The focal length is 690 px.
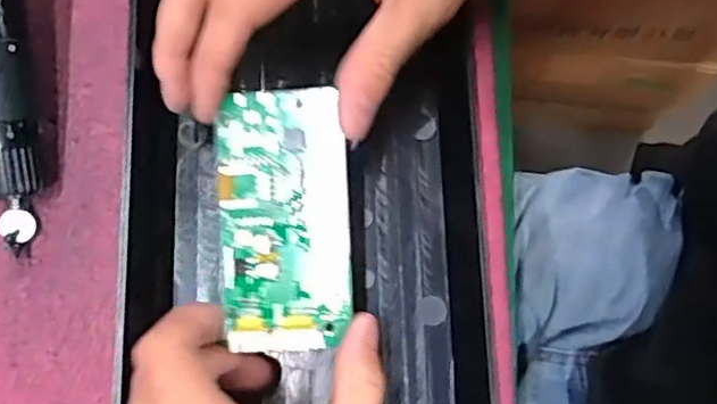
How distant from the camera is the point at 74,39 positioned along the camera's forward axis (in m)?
0.314

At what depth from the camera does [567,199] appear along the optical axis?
1.623ft

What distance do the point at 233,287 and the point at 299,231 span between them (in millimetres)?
32

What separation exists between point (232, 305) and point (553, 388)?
30.6 centimetres

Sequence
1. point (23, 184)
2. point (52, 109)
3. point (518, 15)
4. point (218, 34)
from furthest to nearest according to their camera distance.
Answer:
point (518, 15) > point (52, 109) > point (23, 184) > point (218, 34)

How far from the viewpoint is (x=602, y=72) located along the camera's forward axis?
89.7 cm

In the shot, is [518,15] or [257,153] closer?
[257,153]

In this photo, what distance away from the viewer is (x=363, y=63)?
24.8cm

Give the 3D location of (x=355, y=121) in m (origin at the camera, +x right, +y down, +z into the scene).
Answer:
(-0.001, -0.030, 0.252)

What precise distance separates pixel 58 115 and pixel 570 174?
38.5 cm

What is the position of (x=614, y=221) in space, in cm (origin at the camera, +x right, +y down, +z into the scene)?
(17.4, 1.3, 46.8)

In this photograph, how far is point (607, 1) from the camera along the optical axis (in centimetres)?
71.1

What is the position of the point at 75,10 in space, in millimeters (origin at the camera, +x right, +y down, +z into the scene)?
(-131, -88, 316)

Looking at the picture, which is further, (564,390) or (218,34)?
(564,390)

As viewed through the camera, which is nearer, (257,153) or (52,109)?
(257,153)

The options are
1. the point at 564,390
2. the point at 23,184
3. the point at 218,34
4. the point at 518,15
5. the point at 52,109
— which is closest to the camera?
the point at 218,34

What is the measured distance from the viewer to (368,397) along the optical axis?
0.755ft

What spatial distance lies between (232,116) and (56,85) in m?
0.109

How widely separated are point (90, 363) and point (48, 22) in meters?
0.157

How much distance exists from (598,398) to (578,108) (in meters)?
0.643

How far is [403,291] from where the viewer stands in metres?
0.288

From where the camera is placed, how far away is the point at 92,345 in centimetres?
28.8

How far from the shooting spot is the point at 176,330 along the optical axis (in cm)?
22.2
